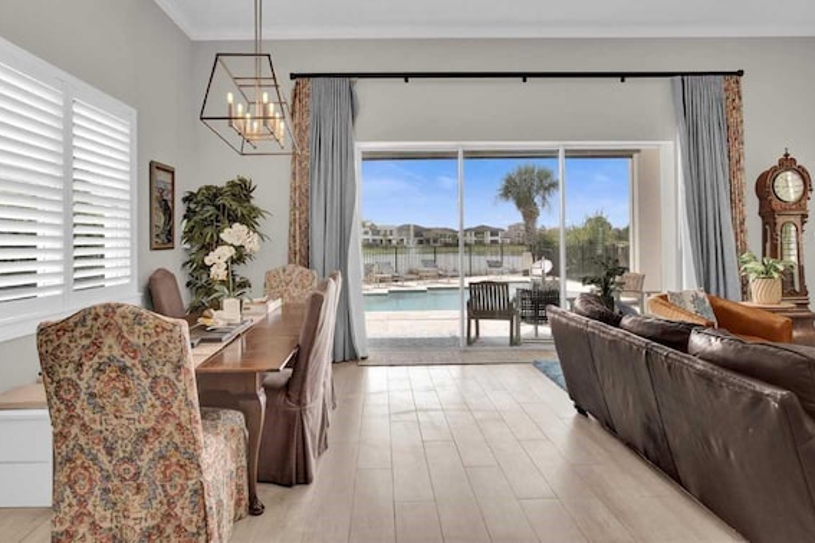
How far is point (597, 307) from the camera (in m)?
3.514
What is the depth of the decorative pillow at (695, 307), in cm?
426.2
